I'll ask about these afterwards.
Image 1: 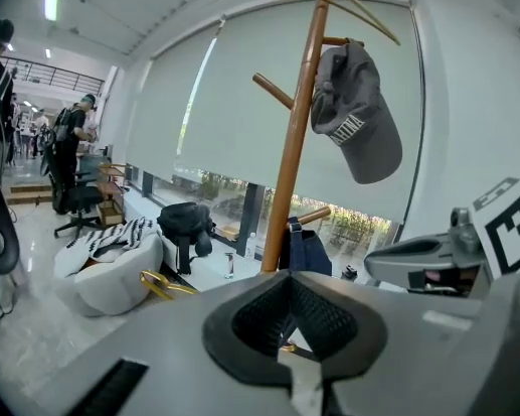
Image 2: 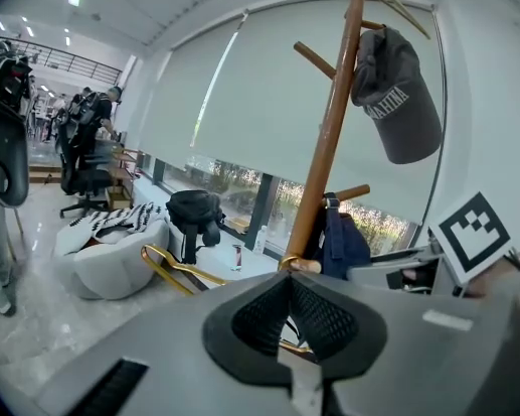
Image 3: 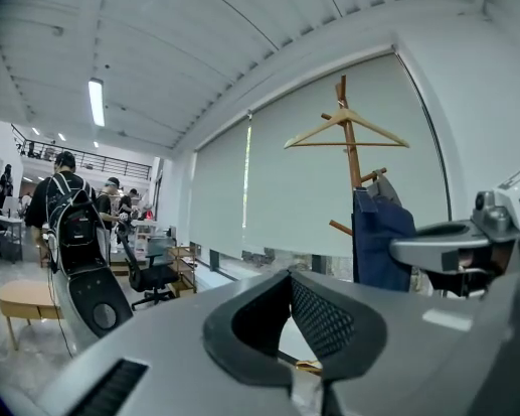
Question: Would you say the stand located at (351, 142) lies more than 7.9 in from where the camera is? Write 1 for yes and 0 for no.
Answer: 1

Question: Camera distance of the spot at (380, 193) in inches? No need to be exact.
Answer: about 14 in

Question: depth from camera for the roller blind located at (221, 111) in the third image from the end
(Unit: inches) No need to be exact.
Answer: about 40 in

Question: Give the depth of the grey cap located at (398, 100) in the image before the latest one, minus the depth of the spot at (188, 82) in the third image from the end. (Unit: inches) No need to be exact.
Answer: -42 in

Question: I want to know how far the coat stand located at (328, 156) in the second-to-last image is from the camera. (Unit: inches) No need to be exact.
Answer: about 8 in

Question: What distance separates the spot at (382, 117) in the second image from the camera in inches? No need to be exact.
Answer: about 7 in

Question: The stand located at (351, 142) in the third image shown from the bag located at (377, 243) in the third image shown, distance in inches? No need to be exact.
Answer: about 16 in

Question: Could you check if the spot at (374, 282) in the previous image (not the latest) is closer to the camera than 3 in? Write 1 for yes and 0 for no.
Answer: 0

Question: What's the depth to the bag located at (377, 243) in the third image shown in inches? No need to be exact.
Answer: about 5 in

